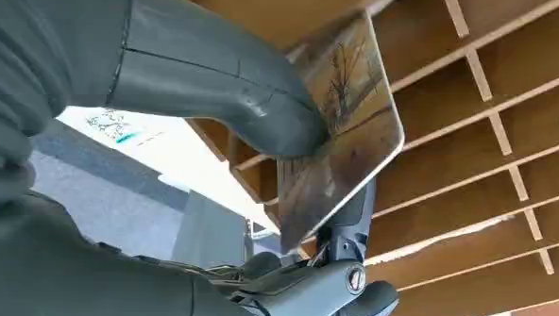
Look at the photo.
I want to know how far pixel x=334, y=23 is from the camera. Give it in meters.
about 0.141 meters
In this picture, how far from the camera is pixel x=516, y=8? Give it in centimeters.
about 13.0 centimeters
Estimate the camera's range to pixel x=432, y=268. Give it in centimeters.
about 20.0 centimeters
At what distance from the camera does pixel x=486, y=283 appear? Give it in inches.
about 8.1 inches
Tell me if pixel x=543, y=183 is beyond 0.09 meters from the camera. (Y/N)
Y
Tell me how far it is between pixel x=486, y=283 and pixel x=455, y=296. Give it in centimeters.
about 1.8 centimeters
